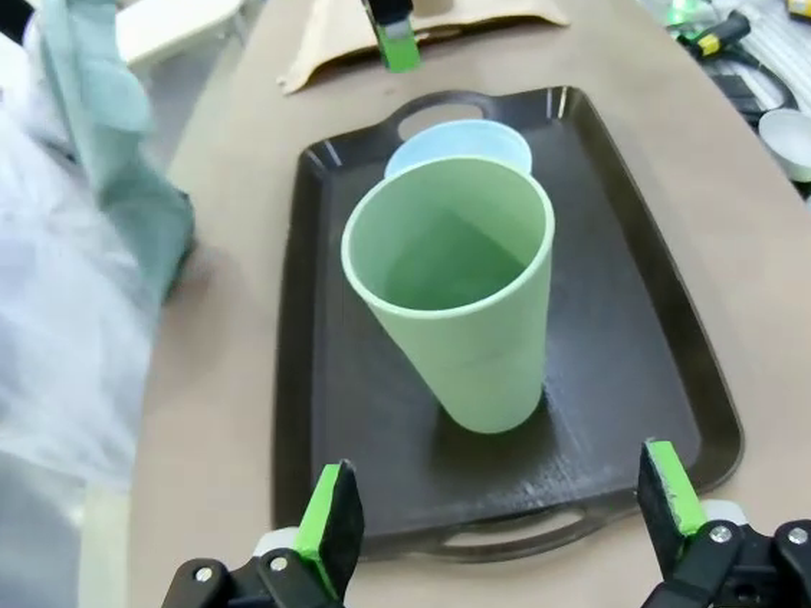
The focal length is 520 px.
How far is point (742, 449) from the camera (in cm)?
26.2
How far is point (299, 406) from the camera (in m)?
0.349
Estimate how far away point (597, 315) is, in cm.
35.8
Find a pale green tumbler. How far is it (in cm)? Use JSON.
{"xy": [449, 243], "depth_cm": 27.1}
